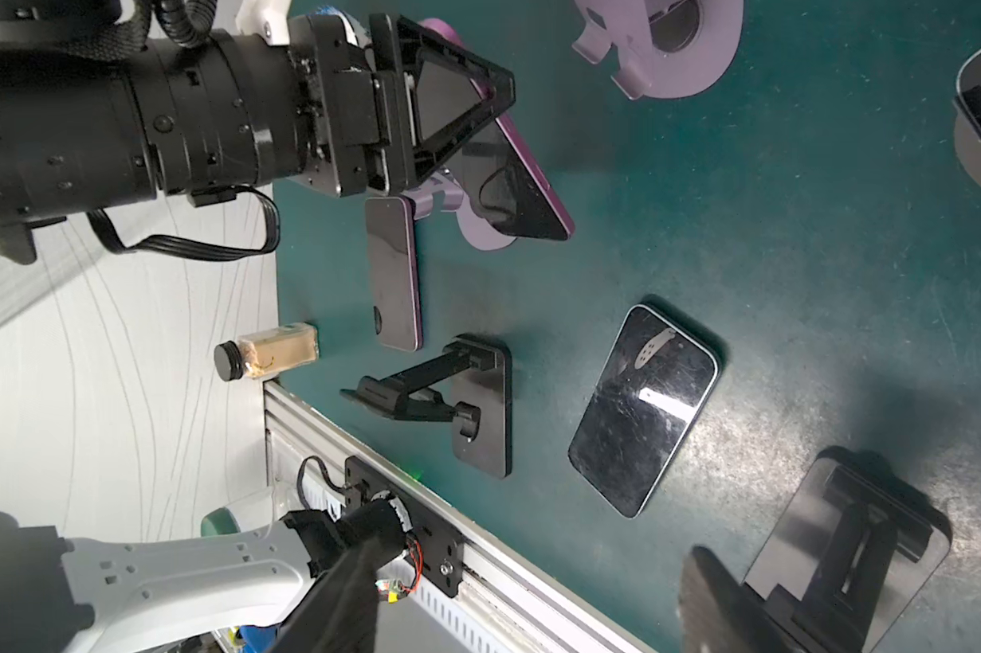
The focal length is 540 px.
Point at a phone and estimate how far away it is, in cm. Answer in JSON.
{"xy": [657, 381], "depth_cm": 37.2}
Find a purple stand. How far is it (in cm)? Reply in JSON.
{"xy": [668, 13], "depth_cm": 33.6}
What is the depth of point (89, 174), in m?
0.18
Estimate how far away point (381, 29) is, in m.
0.22
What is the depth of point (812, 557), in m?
0.32
